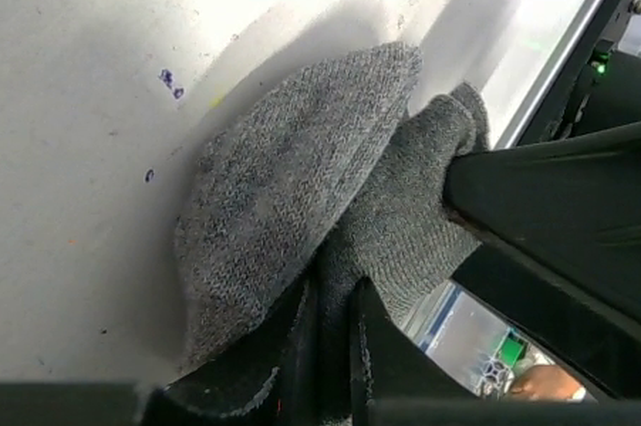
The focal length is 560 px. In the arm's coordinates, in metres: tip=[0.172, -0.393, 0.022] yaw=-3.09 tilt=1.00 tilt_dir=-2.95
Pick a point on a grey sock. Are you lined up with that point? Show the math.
Grey sock: pixel (282, 173)
Spot straight below the gripper: (338, 286)
Offset right in the picture ~ -0.015 m
Offset up in the picture ~ 0.048 m
Picture right, in the arm's axes = (cos(yaw), sin(yaw)) = (cos(-3.09), sin(-3.09)) = (-0.999, -0.052)
Picture up, in the arm's axes = (-sin(yaw), cos(yaw)) = (0.052, -0.999)
Move = offset right * picture right + offset up * picture up = -0.015 * (-0.999, -0.052) + 0.048 * (0.052, -0.999) = (0.017, -0.047) m
Goal = tip + move = (0.172, -0.393) + (0.017, -0.047) = (0.189, -0.440) m
Length of the move = sqrt(0.017**2 + (-0.047)**2) = 0.050 m
Lined up (within 0.02 m)? 0.050 >= 0.02, so no
